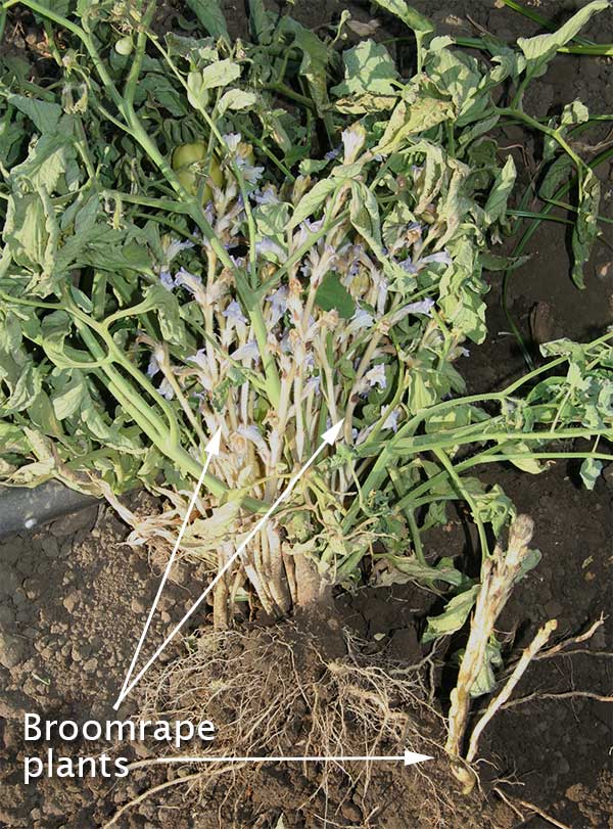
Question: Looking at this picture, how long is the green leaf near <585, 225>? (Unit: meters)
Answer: About 0.10 meters.

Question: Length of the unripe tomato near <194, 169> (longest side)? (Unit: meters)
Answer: About 0.05 meters.

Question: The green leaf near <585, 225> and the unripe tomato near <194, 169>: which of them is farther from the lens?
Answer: The green leaf.

